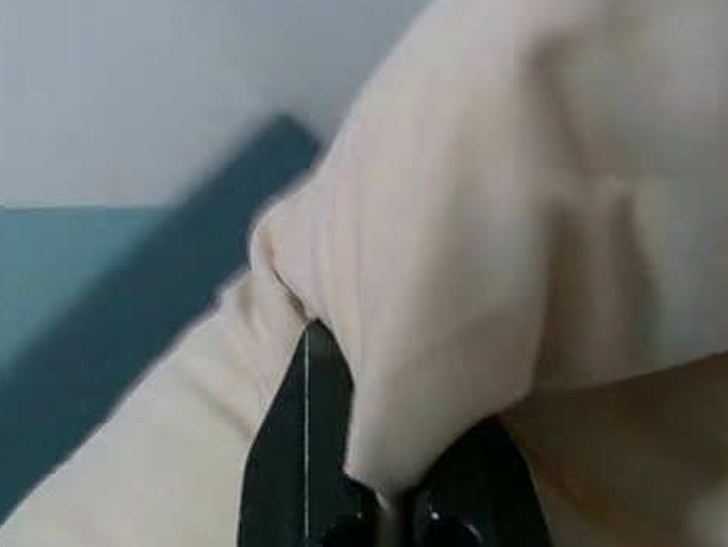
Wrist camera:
I want to know how far the spot at (x=600, y=406) is from the camera. Reply in plain English. -> About 8.2 centimetres from the camera.
If I'm looking through this camera, how far away is the spot at (x=704, y=374)? Reply in plain English. -> About 7.8 centimetres.
What's the depth to the spot at (x=423, y=142)? Reply in plain English. -> The spot at (x=423, y=142) sits about 6.9 centimetres away.
please estimate depth for the spot at (x=398, y=217)
Reply in plain English. -> It's 6.9 centimetres away.
Camera-to-spot at (x=725, y=336) range? Reply in plain English. -> About 7.5 centimetres from the camera.
The spot at (x=646, y=204) is how far from the camera? Reply in plain English. -> Somewhere near 6.7 centimetres.
Less than 9 centimetres from the camera: is that where the spot at (x=693, y=177) is? -> Yes.
Please compute the straight-line distance between the spot at (x=693, y=177) and the spot at (x=704, y=374). Reply in plain English. -> roughly 2.5 centimetres
